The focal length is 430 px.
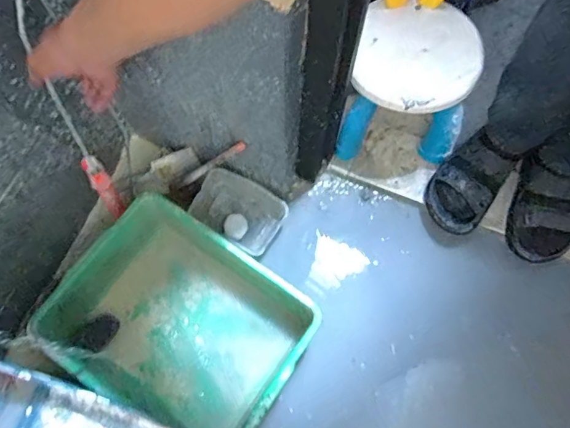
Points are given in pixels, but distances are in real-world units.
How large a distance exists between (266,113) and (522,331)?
0.657 m

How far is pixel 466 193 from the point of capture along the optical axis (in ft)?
2.707

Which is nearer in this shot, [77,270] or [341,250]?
[77,270]

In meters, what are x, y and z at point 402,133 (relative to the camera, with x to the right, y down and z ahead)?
(0.242, -0.166, 0.910)

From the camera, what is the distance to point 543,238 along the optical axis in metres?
0.809

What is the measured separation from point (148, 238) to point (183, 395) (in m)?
0.291

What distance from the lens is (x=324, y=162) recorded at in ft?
2.902

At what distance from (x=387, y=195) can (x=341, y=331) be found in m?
0.288

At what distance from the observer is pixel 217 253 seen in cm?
85.0

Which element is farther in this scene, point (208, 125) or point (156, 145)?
point (156, 145)

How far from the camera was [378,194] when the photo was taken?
890mm

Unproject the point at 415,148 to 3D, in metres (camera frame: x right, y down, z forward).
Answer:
(0.264, -0.133, 0.892)

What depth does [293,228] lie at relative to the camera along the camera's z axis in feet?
2.912

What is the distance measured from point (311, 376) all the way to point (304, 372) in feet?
0.052

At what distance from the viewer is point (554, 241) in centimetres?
80.1

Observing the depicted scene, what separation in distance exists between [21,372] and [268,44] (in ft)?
1.570

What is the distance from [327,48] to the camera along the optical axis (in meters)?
0.556

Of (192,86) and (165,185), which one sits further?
(165,185)

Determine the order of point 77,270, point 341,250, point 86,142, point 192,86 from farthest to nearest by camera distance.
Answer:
point 341,250
point 86,142
point 77,270
point 192,86

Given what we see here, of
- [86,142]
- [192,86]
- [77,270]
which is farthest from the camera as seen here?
[86,142]

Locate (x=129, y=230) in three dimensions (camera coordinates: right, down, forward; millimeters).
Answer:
(-275, 28, 762)

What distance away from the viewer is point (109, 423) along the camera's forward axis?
1.793 feet

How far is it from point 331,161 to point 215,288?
0.345 metres
